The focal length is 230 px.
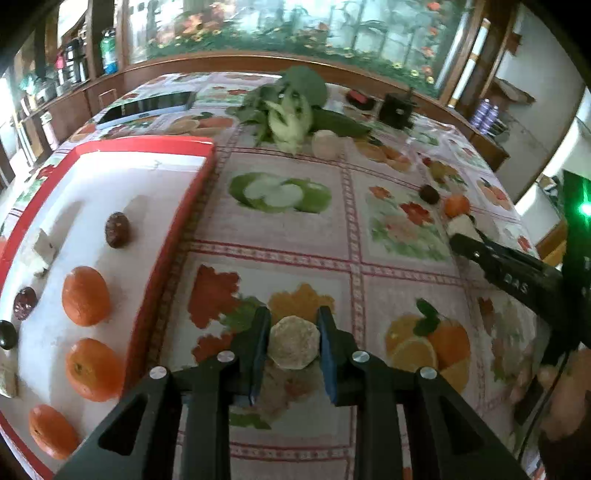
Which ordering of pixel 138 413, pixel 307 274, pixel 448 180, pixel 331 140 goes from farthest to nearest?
pixel 448 180 > pixel 331 140 > pixel 307 274 > pixel 138 413

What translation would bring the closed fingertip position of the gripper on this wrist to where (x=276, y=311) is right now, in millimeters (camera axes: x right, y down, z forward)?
(-9, -2, -1)

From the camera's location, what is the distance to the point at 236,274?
0.138 m

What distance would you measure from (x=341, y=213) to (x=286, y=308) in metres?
0.093

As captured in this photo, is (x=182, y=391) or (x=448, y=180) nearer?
(x=182, y=391)

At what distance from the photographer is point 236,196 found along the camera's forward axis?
0.565 ft

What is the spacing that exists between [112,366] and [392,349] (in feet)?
0.534

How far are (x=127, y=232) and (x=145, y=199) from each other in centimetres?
4.1

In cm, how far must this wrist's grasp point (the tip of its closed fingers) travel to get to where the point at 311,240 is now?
5.5

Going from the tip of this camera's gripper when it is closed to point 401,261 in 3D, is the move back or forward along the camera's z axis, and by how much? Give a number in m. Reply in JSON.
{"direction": "forward", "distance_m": 0.034}

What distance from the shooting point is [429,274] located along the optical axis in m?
0.163

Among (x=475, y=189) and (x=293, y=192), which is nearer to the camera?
(x=293, y=192)

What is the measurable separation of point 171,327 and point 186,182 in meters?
0.120

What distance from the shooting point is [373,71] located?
31.61 inches

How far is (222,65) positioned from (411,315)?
118.5cm

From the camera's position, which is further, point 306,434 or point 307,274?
point 307,274

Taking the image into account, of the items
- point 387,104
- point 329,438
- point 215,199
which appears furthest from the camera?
point 387,104

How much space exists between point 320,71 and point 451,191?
37.26 inches

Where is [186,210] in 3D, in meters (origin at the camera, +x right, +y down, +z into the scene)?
(-0.066, -0.027, 0.129)

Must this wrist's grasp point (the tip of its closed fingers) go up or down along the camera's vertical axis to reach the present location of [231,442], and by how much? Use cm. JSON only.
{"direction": "down", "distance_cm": 6.3}

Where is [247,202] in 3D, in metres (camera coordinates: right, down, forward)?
(-0.034, -0.040, 0.170)

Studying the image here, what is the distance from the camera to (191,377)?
6.8 centimetres

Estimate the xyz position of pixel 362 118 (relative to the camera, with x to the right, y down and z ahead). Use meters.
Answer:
(0.120, -0.230, 0.320)

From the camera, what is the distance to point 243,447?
0.084m

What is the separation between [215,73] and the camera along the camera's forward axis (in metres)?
0.358

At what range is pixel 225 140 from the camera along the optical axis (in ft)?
0.709

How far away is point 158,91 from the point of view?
299 millimetres
